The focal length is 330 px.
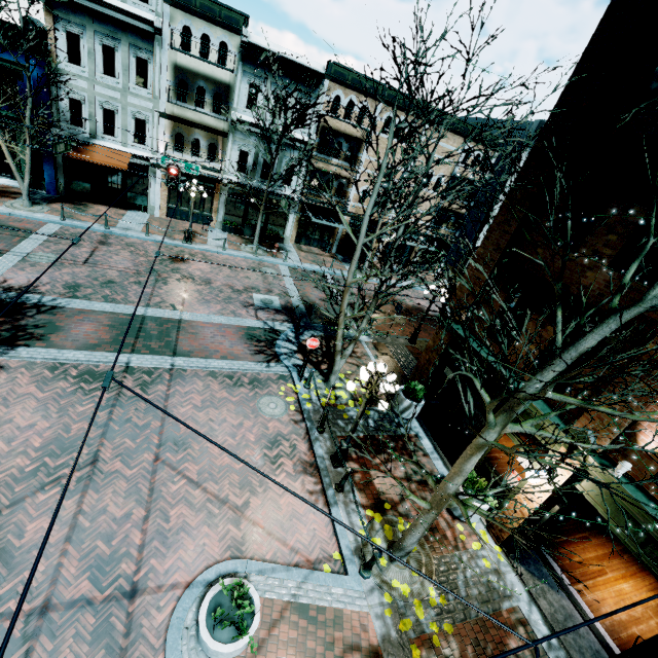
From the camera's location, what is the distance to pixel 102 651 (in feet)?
17.4

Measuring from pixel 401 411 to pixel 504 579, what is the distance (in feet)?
17.3

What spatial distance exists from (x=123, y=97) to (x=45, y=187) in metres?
7.33

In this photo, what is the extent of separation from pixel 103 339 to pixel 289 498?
826cm

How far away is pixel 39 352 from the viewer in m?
9.98

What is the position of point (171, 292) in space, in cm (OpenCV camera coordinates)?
(-723, -167, 1507)

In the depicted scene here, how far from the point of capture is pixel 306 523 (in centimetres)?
801

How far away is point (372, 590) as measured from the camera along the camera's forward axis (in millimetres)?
7070

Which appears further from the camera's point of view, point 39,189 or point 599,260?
point 39,189

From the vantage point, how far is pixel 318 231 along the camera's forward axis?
26.8 metres

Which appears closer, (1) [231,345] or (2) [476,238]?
(1) [231,345]

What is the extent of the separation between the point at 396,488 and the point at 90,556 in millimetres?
7236

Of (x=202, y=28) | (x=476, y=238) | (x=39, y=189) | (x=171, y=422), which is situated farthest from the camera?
(x=39, y=189)

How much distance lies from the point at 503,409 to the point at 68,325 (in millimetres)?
13291

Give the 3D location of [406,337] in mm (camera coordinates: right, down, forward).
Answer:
(4251, 479, 18016)

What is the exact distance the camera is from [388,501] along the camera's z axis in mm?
9070

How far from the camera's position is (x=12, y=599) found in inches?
216

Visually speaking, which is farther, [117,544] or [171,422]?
[171,422]

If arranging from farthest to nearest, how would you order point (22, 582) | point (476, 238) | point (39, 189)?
point (39, 189) > point (476, 238) > point (22, 582)

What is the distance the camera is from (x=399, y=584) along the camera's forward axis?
732 centimetres

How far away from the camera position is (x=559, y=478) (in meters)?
7.58

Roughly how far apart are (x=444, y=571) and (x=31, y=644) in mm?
7965

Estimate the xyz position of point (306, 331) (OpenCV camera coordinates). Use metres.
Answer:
(-1.05, 0.12, 15.63)
